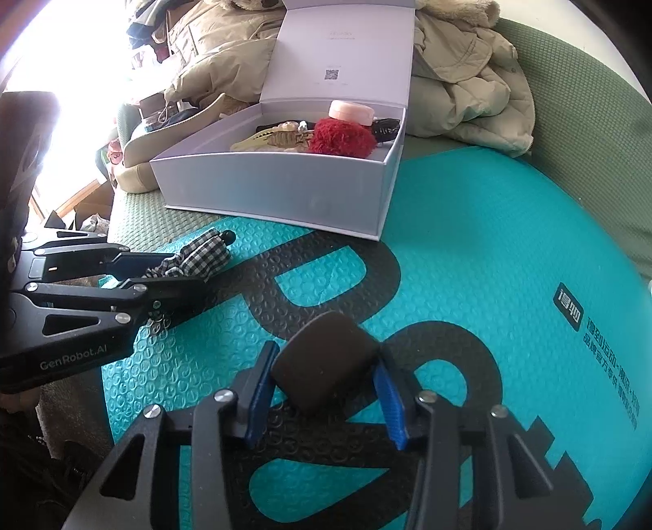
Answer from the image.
pixel of the black-and-white checked scrunchie:
(208, 248)
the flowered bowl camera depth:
not in view
the open white box at (277, 188) distance to camera:
170mm
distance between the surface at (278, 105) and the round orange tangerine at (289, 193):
not in the image
